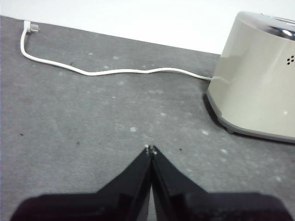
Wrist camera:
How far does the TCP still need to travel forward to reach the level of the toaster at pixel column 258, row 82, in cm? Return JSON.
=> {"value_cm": 18.4}
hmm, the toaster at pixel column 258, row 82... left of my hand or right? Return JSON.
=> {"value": "right"}
